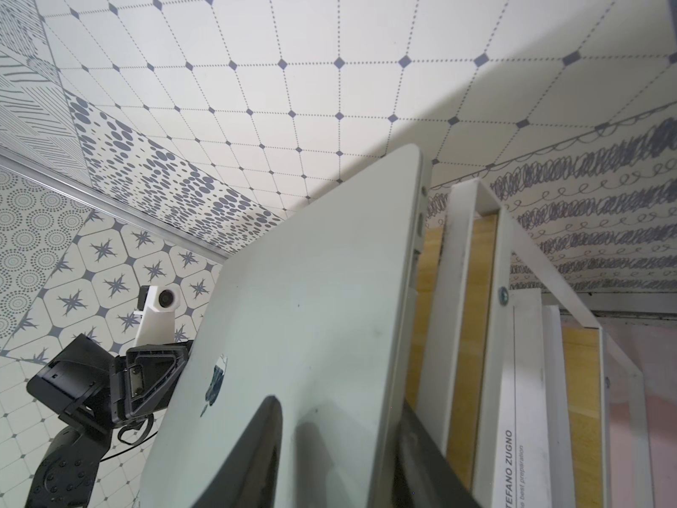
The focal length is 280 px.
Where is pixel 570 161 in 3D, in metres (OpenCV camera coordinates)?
(0.170, -0.063, 0.213)

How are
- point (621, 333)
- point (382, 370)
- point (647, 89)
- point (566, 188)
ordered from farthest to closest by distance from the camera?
point (621, 333), point (566, 188), point (647, 89), point (382, 370)

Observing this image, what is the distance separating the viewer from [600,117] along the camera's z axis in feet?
0.586

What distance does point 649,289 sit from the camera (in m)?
0.333

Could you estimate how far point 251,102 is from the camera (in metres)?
0.247

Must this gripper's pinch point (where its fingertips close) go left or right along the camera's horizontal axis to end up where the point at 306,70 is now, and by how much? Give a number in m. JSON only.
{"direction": "left", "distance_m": 0.021}

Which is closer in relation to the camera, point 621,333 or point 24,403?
point 621,333

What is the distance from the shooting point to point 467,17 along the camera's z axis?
0.494ft

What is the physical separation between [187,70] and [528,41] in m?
0.247

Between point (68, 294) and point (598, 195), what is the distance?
0.877 m

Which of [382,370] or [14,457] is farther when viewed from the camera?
[14,457]

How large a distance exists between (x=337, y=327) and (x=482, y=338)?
58mm

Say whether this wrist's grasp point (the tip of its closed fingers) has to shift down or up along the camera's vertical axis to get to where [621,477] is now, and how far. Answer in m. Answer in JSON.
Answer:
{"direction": "down", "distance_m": 0.160}

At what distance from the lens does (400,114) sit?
0.216 m

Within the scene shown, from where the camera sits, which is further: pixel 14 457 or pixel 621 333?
pixel 14 457

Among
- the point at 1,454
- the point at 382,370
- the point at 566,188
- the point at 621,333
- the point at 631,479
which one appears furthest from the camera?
the point at 1,454

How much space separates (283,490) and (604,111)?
252mm

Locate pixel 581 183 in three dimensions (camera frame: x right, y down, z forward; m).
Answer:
(0.189, -0.052, 0.227)

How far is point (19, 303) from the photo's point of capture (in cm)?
54.6

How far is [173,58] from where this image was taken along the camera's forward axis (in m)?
0.227

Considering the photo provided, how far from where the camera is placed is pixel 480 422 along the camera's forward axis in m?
0.106

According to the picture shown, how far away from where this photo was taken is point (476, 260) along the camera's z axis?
131mm

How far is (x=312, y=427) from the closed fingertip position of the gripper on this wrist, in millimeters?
15

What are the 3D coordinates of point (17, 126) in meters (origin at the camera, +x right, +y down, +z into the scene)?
(-0.522, -0.192, 0.439)

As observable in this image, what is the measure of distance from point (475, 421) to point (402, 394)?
1.65 inches

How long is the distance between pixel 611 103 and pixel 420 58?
0.372ft

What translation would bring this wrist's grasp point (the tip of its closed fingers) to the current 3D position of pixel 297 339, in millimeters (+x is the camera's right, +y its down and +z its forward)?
(-17, -11, 41)
